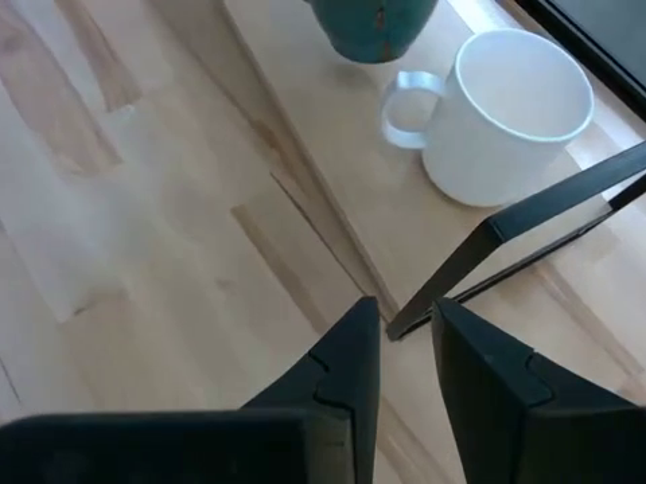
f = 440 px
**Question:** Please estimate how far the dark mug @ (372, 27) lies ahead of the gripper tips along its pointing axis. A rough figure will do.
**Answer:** ~0.21 m

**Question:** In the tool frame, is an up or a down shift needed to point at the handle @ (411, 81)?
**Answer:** Up

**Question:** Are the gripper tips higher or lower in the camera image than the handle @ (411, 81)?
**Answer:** Lower

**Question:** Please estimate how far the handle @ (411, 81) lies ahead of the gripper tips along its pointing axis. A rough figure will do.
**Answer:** ~0.17 m

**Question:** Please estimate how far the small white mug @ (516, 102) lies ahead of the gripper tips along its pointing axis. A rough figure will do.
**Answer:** ~0.21 m

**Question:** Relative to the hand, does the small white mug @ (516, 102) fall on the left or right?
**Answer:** Right

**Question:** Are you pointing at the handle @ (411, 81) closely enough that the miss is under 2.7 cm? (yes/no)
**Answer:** No

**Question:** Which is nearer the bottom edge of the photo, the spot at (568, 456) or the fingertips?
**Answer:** The spot at (568, 456)

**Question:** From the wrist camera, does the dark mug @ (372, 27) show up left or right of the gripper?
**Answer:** Left

